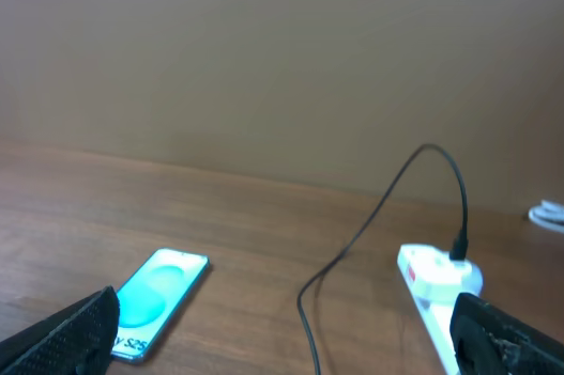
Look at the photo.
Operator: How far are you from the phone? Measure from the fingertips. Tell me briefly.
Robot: 0.307 meters in a straight line.
